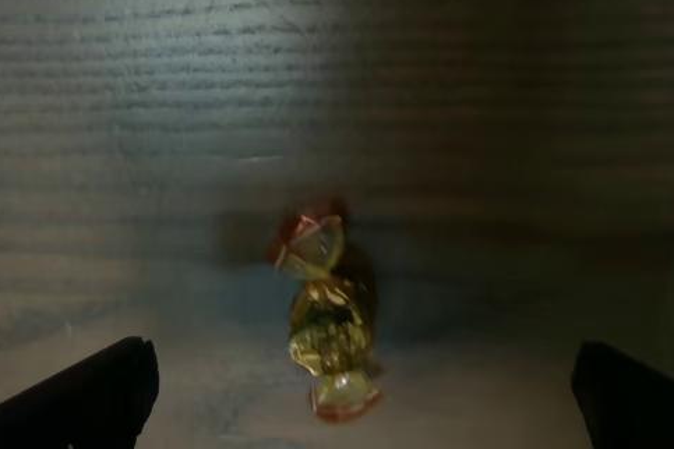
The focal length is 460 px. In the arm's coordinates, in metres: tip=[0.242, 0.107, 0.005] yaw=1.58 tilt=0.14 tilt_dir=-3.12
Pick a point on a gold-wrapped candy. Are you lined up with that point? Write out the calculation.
Gold-wrapped candy: at (311, 253)
Going straight down, the gripper lands at: (372, 312)
Gap right in the picture: about -0.014 m
Gap up in the picture: about 0.014 m
Picture right, in the arm's axes = (cos(yaw), sin(yaw)) = (cos(1.58), sin(1.58)) = (-0.009, 1.000)
Picture up, in the arm's axes = (-sin(yaw), cos(yaw)) = (-1.000, -0.009)
Move = gap right * picture right + gap up * picture up = -0.014 * (-0.009, 1.000) + 0.014 * (-1.000, -0.009) = (-0.014, -0.014) m
Goal = tip + move = (0.242, 0.107) + (-0.014, -0.014) = (0.228, 0.093) m
Length of the move = sqrt((-0.014)^2 + (-0.014)^2) = 0.01980 m
Lined up (within 0.02 m)? 0.01980 < 0.02, so yes
